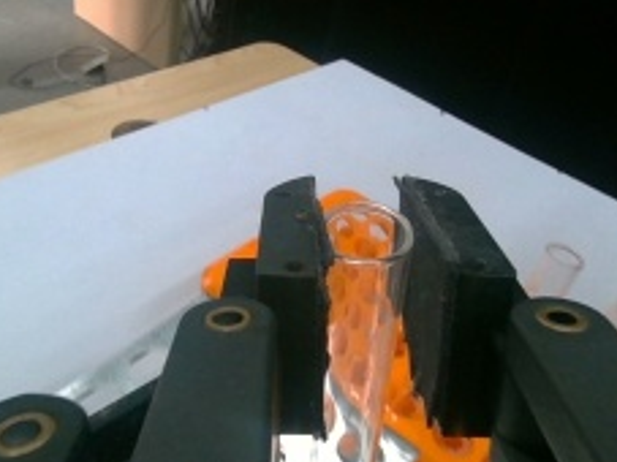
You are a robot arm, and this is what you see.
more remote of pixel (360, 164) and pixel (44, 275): pixel (360, 164)
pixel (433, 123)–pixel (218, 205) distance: 9.8 inches
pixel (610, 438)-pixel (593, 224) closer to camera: pixel (610, 438)
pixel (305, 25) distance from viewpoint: 57.3 inches
